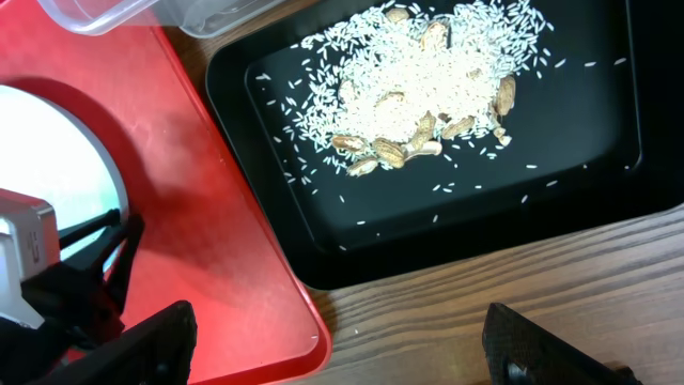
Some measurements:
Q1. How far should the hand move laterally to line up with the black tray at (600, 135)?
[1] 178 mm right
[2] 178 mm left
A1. [1]

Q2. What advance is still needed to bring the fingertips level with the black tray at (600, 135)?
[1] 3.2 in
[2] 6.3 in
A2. [2]

